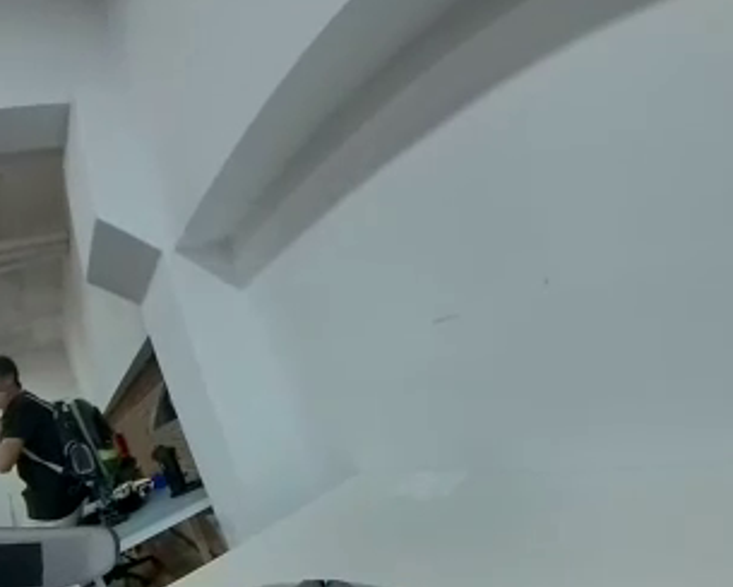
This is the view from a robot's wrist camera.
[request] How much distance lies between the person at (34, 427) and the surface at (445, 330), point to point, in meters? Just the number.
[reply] 1.704
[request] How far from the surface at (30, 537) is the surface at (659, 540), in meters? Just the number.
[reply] 0.526
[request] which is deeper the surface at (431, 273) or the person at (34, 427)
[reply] person at (34, 427)
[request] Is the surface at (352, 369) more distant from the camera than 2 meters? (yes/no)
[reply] no
